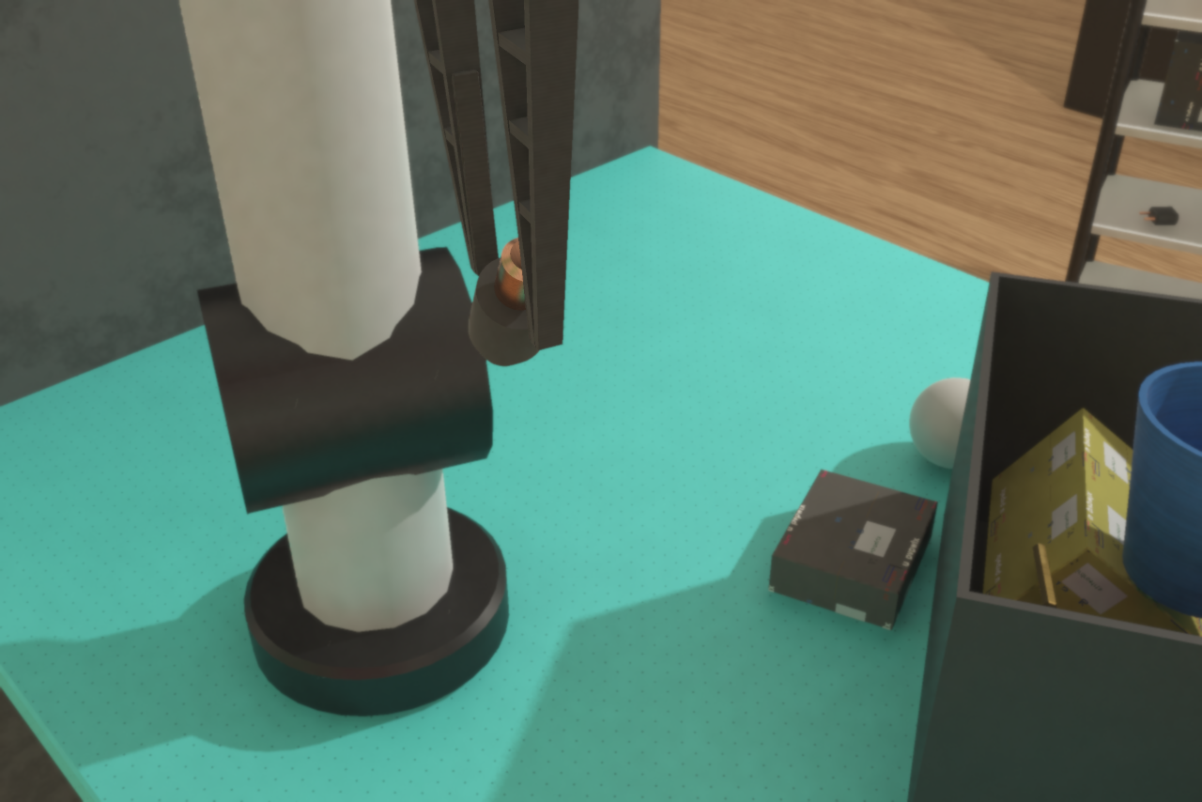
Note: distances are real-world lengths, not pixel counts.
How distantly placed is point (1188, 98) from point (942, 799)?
1.477m

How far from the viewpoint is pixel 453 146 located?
0.245m

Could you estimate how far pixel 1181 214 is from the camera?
1.857 metres

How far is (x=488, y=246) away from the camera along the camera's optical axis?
249 millimetres

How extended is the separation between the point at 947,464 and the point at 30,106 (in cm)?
62.9

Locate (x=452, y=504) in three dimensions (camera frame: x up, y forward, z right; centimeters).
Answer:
(-6.5, 77.3, -9.3)

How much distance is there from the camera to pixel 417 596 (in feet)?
2.087

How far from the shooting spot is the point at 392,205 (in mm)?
526

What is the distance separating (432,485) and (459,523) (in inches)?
3.67

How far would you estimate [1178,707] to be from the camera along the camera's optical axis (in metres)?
0.458

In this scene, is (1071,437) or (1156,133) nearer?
(1071,437)

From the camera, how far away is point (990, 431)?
0.713 metres

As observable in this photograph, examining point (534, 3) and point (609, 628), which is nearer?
point (534, 3)

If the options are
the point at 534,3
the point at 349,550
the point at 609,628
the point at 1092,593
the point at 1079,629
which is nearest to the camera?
the point at 534,3

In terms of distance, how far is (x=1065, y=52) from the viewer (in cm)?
339.1

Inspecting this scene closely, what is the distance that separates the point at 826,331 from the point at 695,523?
24.9 cm

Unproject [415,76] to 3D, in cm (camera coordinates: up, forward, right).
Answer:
(26.1, 99.4, -14.9)

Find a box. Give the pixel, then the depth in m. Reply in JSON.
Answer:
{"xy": [854, 548], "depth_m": 0.693}
